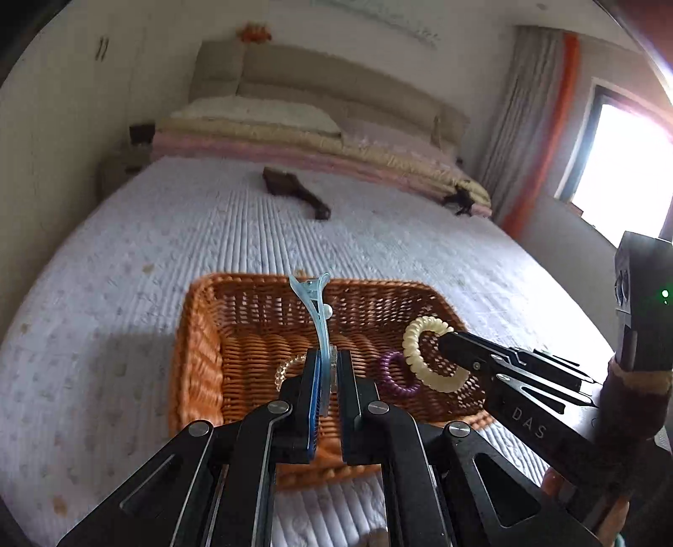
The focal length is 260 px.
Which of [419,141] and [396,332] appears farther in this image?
[419,141]

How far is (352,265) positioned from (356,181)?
63.9 centimetres

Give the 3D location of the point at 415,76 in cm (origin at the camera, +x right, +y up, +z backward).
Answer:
(59.9, 148.6, -130.8)

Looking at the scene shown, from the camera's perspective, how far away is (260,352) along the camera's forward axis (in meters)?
0.239

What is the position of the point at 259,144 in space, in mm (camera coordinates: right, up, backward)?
(-268, 538, -843)

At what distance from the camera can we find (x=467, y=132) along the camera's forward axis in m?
1.649

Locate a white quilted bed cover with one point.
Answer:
(126,261)

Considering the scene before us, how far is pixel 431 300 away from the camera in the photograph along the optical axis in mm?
310

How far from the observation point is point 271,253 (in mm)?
402

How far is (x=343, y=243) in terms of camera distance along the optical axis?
492mm

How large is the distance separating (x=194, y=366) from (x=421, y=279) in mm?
414

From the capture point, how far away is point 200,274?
31.7 cm

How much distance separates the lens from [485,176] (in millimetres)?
1806

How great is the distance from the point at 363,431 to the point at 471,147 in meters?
2.401

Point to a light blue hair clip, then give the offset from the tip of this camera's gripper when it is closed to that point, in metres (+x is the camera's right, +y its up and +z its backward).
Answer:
(316, 312), offset (-0.007, 0.022, -0.001)

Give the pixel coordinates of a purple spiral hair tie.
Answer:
[393,379]

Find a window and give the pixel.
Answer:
[623,168]

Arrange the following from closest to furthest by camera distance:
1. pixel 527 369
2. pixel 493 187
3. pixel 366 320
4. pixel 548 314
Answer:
pixel 527 369
pixel 366 320
pixel 548 314
pixel 493 187

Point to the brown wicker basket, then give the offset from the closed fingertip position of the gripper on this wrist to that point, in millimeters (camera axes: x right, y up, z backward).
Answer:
(198, 349), offset (-102, -13, -48)

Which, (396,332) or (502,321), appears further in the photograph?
(502,321)

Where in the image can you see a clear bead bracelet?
(288,368)

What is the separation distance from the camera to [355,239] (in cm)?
52.2

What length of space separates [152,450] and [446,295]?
48.9 centimetres
